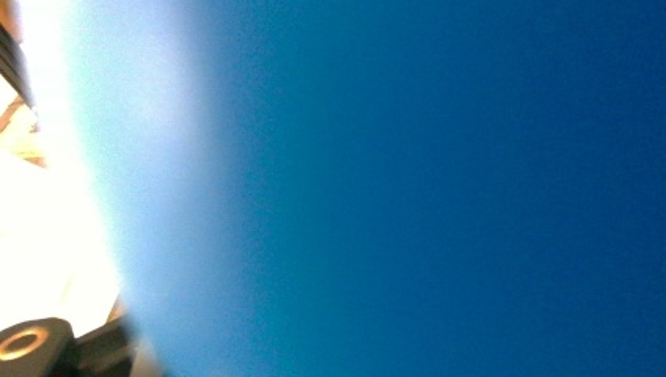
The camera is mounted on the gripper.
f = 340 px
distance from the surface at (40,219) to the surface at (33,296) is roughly 0.087 metres
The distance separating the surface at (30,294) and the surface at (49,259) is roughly 0.035 metres.
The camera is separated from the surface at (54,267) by 0.311 metres.
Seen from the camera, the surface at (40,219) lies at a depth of 0.339 metres.
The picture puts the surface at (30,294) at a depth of 0.288 metres.
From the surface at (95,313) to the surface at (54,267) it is 0.058 metres.
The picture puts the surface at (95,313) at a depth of 0.329 metres.
